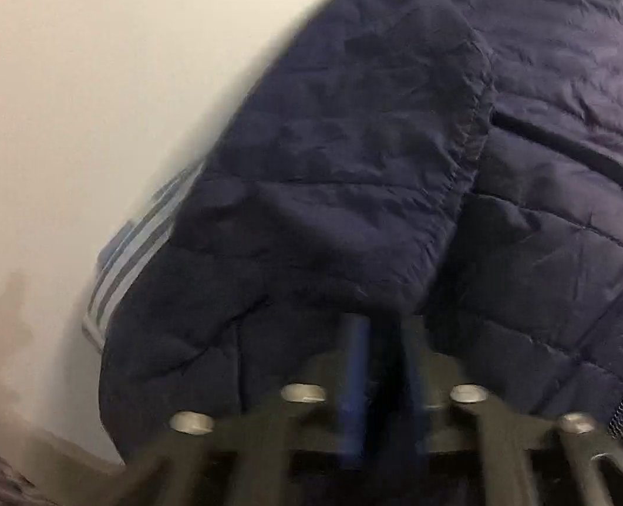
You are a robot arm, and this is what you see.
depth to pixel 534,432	57 mm
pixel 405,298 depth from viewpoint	126 mm
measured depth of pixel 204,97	269 mm
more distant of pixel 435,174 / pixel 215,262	pixel 215,262
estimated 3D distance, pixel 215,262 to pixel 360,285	78 mm
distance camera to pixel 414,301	125 mm
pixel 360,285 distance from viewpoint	135 mm
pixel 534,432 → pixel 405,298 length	73 mm
